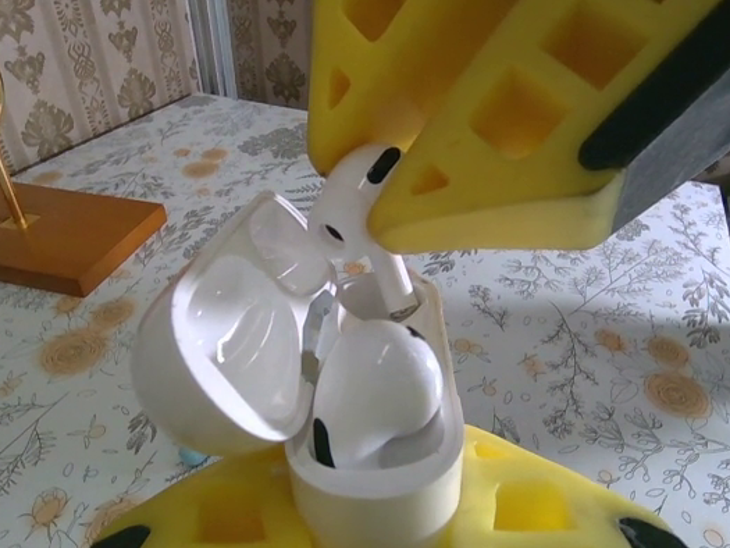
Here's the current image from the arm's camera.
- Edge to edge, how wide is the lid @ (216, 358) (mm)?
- approximately 21 millimeters
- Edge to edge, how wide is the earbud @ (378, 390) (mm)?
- approximately 15 millimeters
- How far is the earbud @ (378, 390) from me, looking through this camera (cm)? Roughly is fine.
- approximately 6 centimeters
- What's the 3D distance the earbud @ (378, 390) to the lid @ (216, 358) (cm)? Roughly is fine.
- approximately 2 centimeters
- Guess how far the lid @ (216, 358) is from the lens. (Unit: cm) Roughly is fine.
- approximately 6 centimeters
